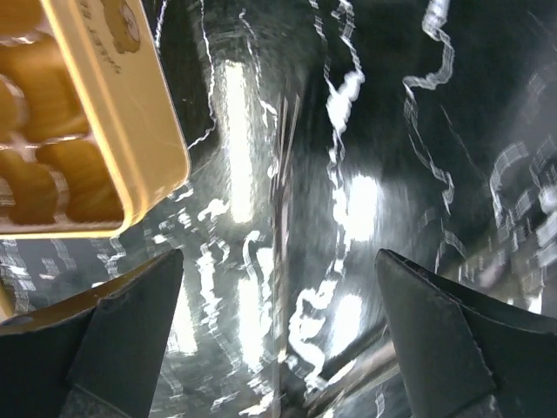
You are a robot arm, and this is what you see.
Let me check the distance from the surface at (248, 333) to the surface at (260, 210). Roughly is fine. 11 centimeters
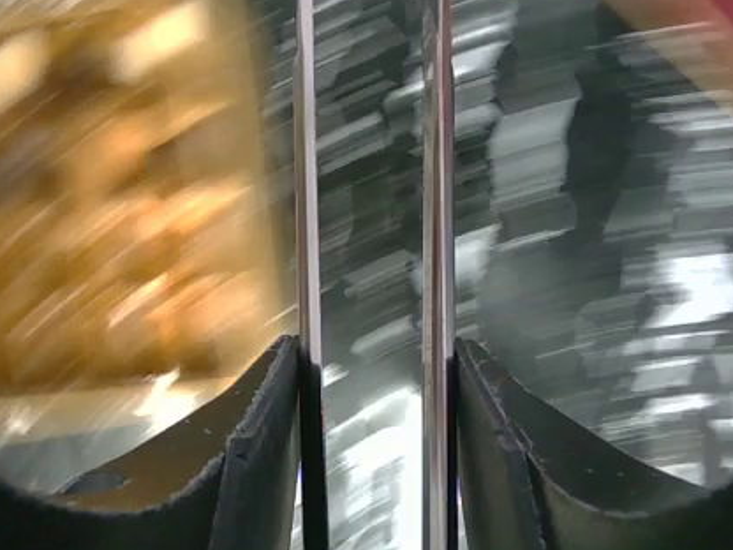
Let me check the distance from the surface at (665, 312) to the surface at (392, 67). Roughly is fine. 18 centimeters
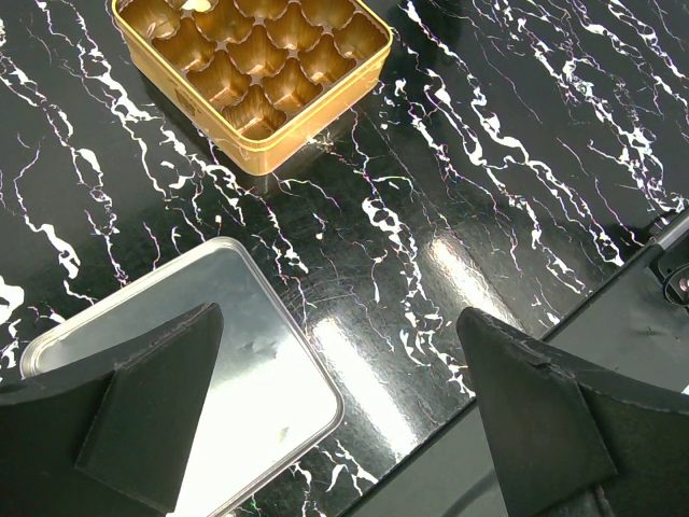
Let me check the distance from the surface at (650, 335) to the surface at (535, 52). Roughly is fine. 34 centimeters
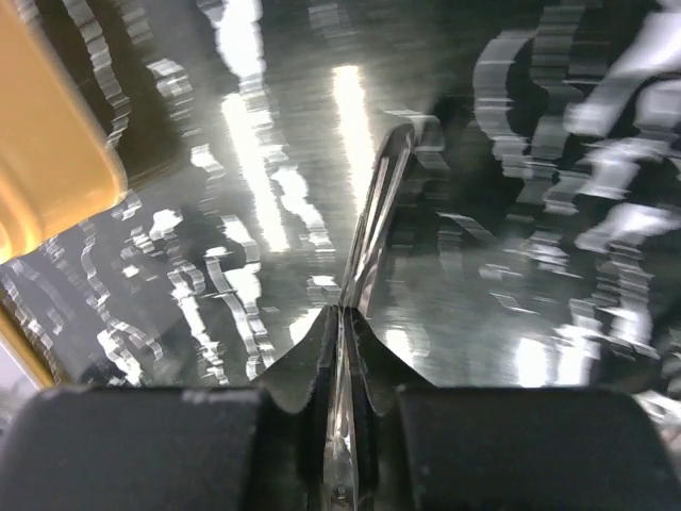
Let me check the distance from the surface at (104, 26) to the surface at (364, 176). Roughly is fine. 11 centimeters
